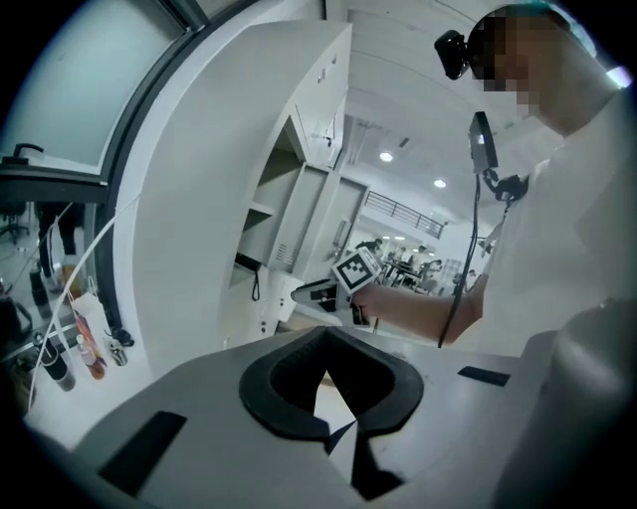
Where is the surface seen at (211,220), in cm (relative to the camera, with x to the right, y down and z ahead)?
(-22.1, -6.9, 26.3)

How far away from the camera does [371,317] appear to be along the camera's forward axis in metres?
0.296

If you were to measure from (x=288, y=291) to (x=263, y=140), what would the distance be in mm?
1033

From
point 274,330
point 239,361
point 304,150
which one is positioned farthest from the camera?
point 274,330

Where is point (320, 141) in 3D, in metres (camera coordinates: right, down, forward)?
(0.002, -0.474, 0.546)

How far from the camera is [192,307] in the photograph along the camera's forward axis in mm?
291

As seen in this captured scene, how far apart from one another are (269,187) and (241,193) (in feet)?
1.054

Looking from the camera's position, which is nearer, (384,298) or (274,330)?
(384,298)

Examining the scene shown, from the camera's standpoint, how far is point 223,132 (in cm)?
23.9

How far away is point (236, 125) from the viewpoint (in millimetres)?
236

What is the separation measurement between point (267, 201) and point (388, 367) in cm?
59.8

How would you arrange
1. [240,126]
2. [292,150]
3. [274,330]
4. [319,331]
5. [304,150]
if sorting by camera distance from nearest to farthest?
[319,331] < [240,126] < [304,150] < [292,150] < [274,330]

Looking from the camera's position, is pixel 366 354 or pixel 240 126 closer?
pixel 366 354

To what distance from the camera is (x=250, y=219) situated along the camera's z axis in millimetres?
557

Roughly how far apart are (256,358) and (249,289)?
1.396 ft

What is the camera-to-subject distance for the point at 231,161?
24.6 cm

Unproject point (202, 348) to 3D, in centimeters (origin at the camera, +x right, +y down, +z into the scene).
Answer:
(-32.0, 25.7, 30.6)

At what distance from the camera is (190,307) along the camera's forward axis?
292 millimetres

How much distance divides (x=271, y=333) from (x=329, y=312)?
1004mm

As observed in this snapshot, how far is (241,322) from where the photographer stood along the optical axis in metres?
0.443

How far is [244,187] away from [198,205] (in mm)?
120

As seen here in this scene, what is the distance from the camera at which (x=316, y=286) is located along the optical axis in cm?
33.0

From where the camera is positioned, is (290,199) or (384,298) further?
(290,199)
